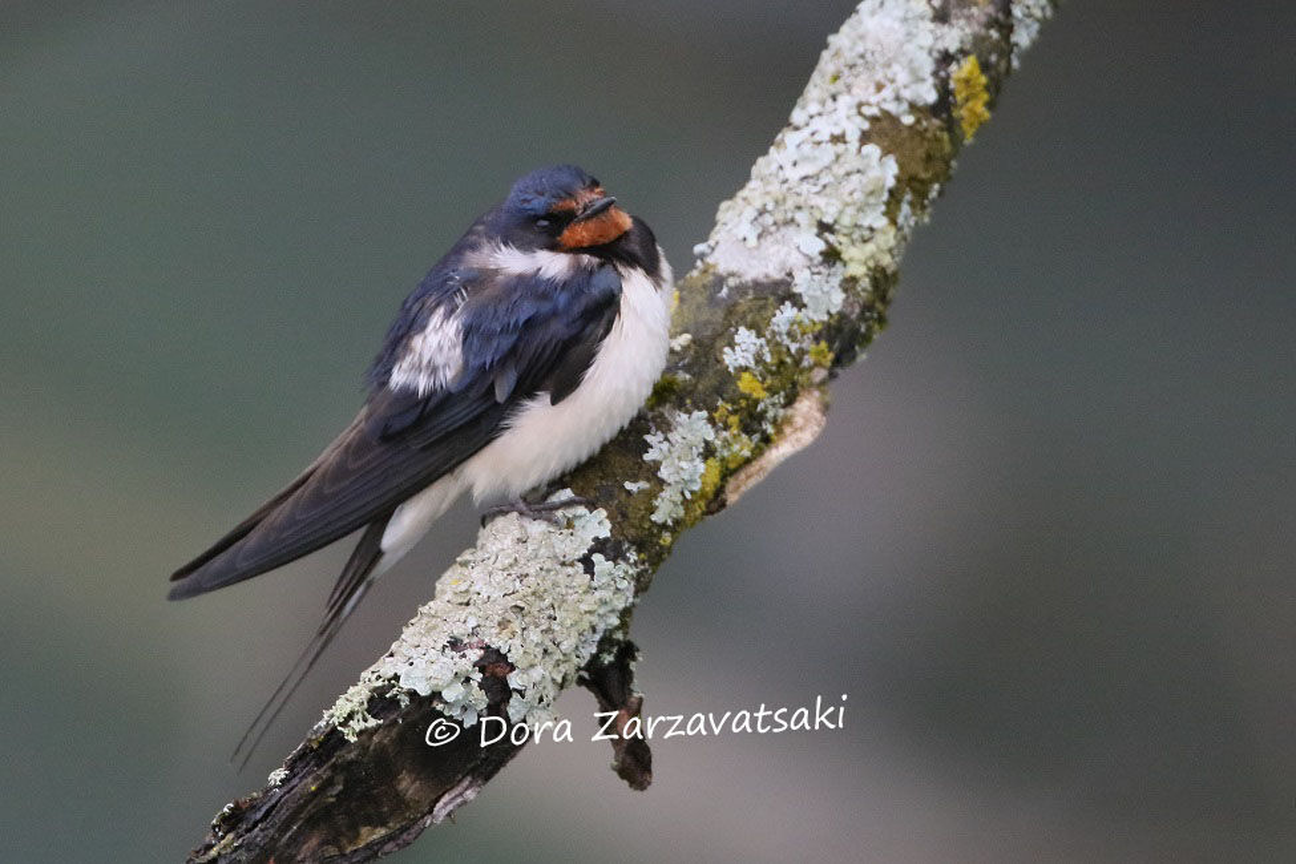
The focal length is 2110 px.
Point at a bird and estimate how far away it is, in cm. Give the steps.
Position in the image: (471, 394)
Opposite edges: (237, 755), (641, 223)
Span in pixels = sqrt((641 - 237)**2 + (755 - 223)**2) = 668 px
Actual span ~ 14.2 cm
Depth = focal length * actual span / span in pixels = 2110 * 14.2 / 668 = 44.9 cm
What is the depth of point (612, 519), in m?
0.435
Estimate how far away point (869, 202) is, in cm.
47.8
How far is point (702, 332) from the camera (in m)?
0.464
